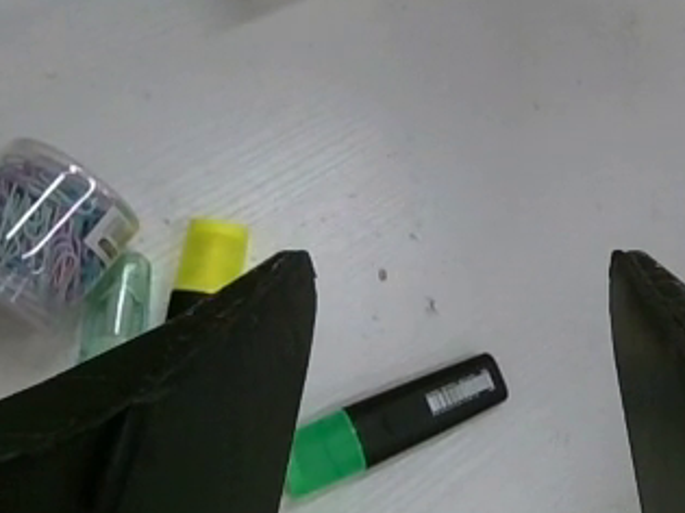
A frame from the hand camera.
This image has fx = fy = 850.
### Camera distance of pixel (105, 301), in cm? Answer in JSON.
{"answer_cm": 36.7}

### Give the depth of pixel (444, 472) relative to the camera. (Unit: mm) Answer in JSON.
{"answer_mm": 379}

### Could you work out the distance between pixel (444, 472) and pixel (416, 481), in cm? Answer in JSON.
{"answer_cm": 1.3}

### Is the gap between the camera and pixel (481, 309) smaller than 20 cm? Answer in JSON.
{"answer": false}

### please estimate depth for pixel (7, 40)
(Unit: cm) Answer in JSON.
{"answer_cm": 39.9}

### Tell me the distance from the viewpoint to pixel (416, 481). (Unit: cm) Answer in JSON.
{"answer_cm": 37.6}

